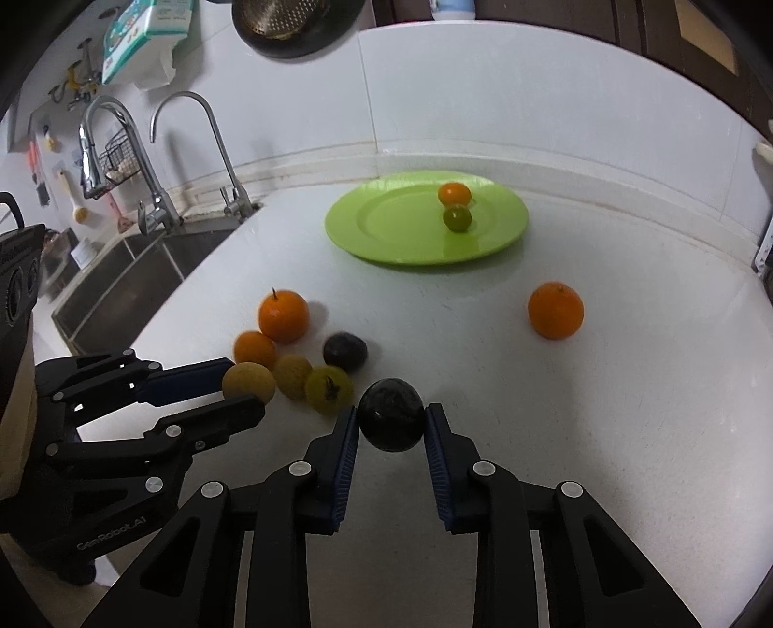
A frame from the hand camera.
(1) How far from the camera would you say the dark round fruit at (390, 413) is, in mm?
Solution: 110 mm
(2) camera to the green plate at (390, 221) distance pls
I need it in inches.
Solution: 12.2 in
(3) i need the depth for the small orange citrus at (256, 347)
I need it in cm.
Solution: 18.6 cm
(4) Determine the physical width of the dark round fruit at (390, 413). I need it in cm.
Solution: 2.9 cm
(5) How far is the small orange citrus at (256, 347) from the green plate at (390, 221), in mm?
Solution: 201 mm
